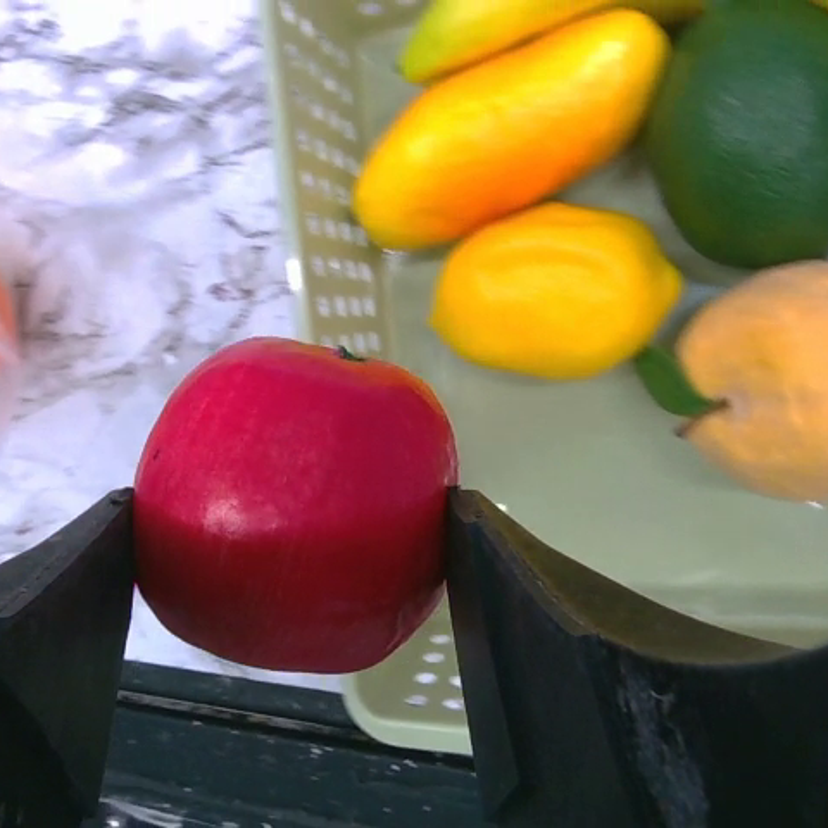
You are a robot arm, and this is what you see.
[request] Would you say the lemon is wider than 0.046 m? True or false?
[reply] True
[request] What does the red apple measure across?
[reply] 0.060 m
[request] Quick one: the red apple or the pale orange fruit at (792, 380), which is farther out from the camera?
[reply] The pale orange fruit
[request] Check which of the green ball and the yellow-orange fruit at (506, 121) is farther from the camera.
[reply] The yellow-orange fruit
